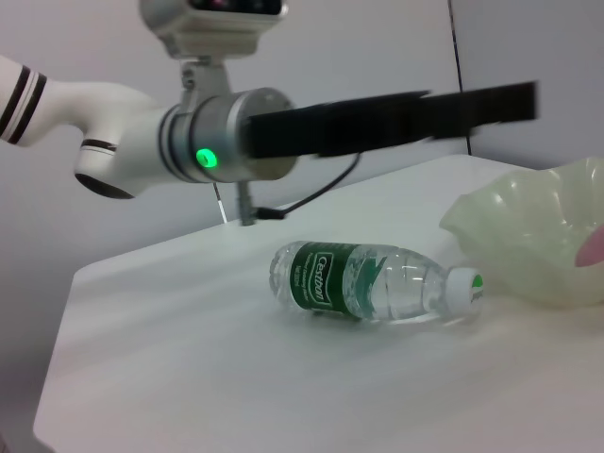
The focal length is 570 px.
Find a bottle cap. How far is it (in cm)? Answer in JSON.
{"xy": [464, 292], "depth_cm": 40.2}
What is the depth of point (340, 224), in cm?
71.8
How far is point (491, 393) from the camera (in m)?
0.351
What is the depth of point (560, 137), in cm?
70.9
